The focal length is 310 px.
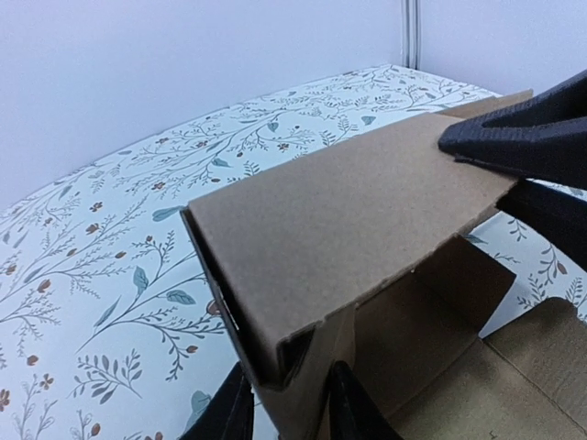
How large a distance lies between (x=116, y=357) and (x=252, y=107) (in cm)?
38.4

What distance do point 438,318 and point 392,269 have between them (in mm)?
126

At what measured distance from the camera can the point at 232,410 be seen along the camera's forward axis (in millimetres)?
65

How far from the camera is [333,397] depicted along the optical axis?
8.5cm

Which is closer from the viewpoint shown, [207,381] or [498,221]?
[207,381]

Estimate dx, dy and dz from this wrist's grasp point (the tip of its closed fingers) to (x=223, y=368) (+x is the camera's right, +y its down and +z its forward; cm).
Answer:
(-3.6, 2.8, 5.6)

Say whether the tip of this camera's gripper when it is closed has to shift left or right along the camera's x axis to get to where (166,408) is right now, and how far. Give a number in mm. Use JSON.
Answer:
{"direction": "left", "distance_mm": 64}

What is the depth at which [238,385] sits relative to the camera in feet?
0.25

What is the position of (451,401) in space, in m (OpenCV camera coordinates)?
(0.077, 0.089, 0.117)

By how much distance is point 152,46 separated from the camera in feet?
1.17

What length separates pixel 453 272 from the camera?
0.15 meters

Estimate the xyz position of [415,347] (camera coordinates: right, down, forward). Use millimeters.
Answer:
(64, 68, 143)

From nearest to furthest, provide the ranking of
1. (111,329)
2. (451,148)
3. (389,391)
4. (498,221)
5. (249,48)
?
1. (451,148)
2. (389,391)
3. (111,329)
4. (498,221)
5. (249,48)

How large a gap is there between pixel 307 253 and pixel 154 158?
0.35 m

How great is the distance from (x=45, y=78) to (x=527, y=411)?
21.63 inches

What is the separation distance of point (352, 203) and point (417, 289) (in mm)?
123

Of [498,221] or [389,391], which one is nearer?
[389,391]

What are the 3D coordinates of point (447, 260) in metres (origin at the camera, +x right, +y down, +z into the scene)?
(0.084, 0.025, 0.153)

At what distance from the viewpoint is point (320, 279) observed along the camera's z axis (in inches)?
2.19

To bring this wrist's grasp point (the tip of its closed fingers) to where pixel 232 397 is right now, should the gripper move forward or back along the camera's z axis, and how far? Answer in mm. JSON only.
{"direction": "back", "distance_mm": 22}

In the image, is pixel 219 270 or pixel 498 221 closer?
pixel 219 270

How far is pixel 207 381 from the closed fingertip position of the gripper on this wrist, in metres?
0.07

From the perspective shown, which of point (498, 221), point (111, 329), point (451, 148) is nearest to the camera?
point (451, 148)

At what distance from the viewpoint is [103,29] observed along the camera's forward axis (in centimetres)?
30.8

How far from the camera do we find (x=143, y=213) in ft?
0.88

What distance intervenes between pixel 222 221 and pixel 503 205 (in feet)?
0.27

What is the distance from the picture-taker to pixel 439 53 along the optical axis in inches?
21.78
